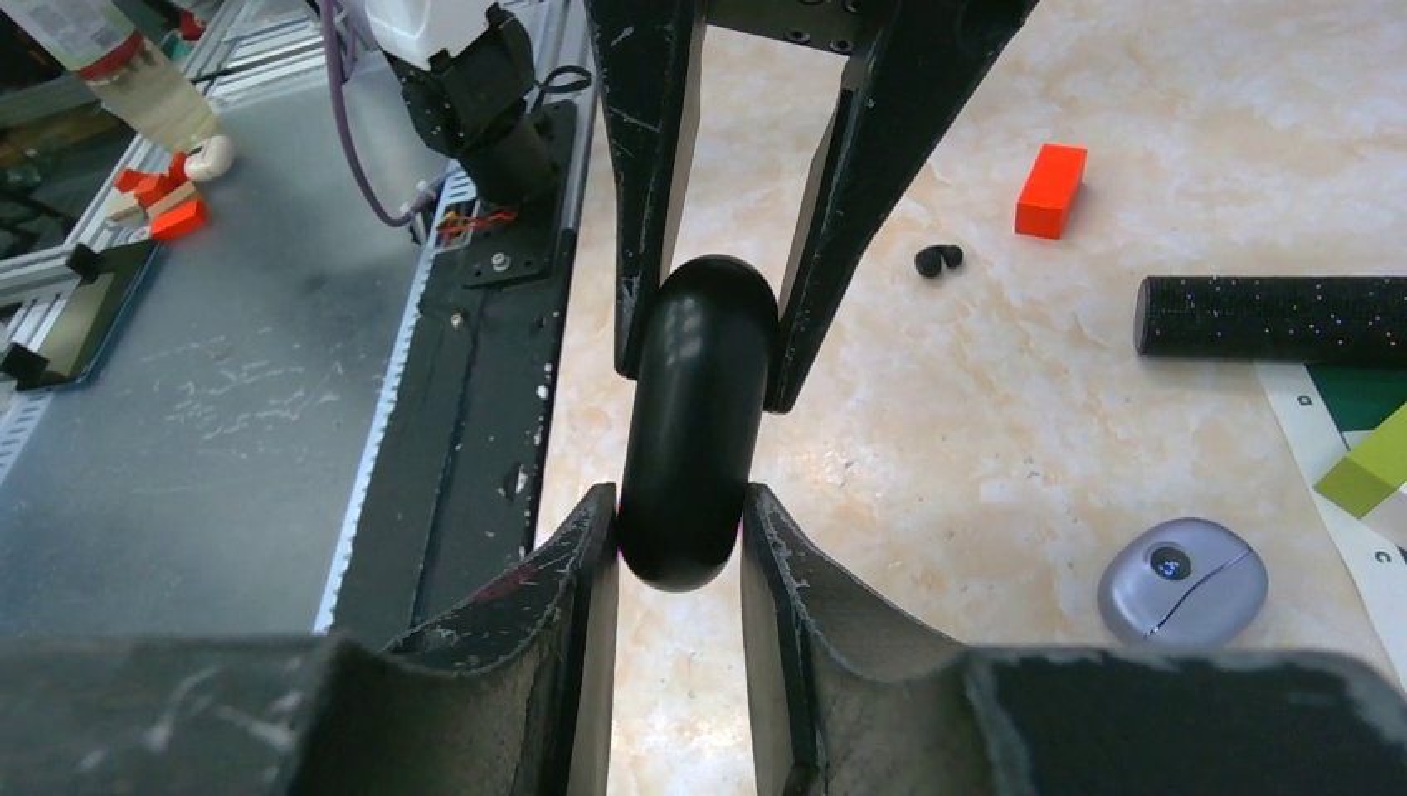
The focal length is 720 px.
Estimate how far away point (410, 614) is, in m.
0.396
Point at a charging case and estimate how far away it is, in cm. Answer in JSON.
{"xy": [697, 415], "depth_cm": 12.5}
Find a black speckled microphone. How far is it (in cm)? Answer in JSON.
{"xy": [1270, 319], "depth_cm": 31.9}
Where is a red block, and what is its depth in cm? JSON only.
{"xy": [1051, 188], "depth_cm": 40.1}
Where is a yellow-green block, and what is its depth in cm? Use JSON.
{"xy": [1369, 473], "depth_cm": 27.9}
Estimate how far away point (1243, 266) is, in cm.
37.1
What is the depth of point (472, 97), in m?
0.458
